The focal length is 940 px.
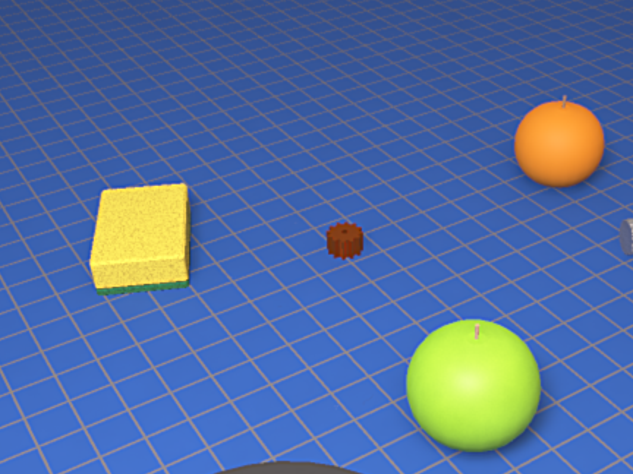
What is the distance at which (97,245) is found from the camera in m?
0.727

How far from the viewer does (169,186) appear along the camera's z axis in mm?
795

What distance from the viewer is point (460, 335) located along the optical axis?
21.65 inches

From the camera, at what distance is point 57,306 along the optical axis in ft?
2.352

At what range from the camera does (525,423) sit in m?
0.544

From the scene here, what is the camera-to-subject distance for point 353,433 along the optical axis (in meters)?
0.591

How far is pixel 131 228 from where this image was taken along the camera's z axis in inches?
29.28

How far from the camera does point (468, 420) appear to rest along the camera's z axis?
0.530 meters

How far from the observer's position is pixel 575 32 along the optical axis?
1.110m
